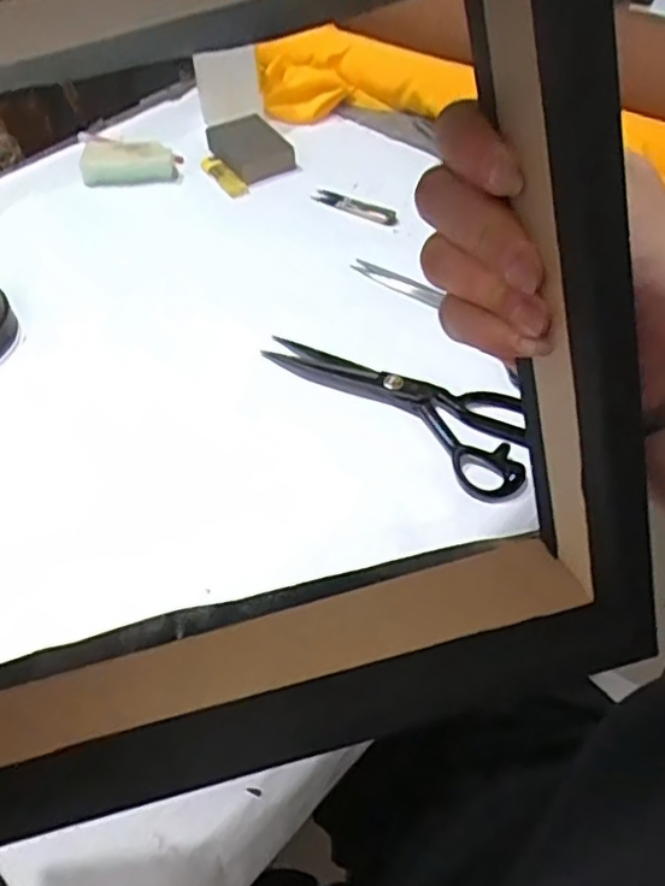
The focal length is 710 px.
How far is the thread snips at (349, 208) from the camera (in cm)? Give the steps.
Endpoints: (312, 194), (397, 221)
Actual span ~ 9.6 cm
Span in the image = sqrt((397 - 312)**2 + (221 - 194)**2) = 89 px
Distance = focal length * actual span / span in the image = 710 * 9.6 / 89 = 76.6 cm
